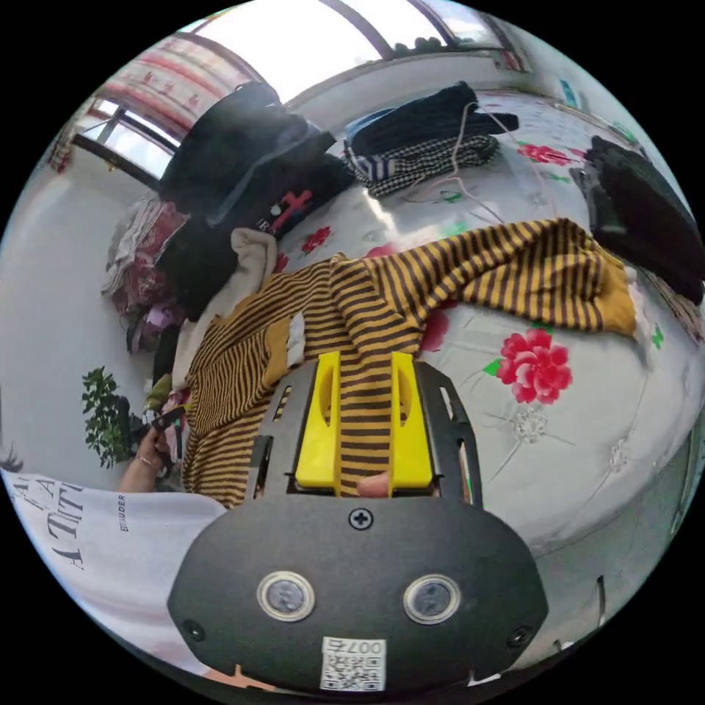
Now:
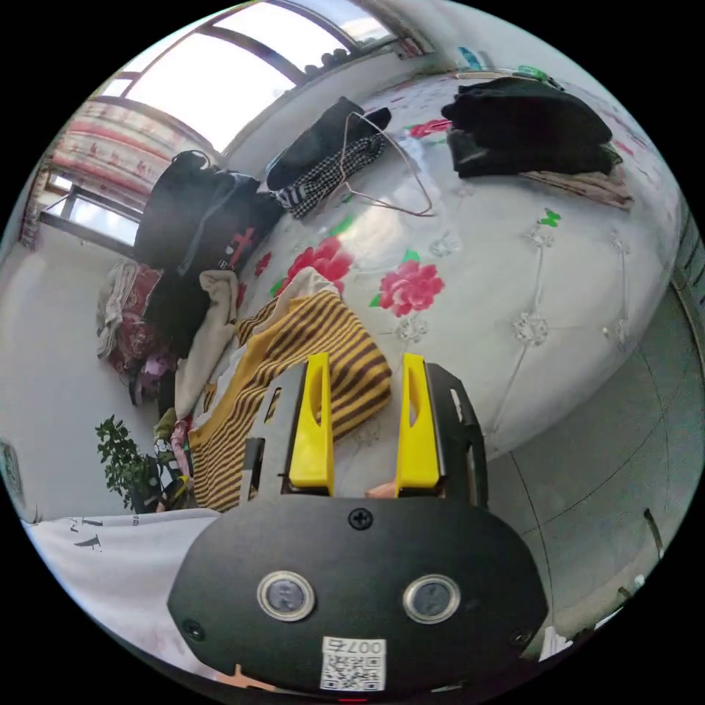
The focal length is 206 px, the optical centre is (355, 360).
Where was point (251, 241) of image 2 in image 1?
[305, 206]
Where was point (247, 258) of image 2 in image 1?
[293, 224]
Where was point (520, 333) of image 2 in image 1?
[611, 458]
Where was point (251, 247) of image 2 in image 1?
[303, 213]
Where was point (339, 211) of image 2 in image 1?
[439, 209]
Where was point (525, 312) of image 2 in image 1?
[622, 439]
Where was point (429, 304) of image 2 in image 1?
[554, 399]
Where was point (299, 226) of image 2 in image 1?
[376, 207]
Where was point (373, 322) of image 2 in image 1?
[482, 393]
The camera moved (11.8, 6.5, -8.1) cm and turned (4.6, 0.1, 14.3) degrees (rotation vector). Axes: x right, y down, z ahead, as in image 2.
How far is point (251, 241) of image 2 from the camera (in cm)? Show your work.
Same point in image 1: (305, 206)
Lens distortion: too large to triangulate
Depth by eye ~ 60.8 cm
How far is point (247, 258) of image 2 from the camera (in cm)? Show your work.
Same point in image 1: (293, 224)
Lens distortion: too large to triangulate
Depth by eye ~ 64.1 cm
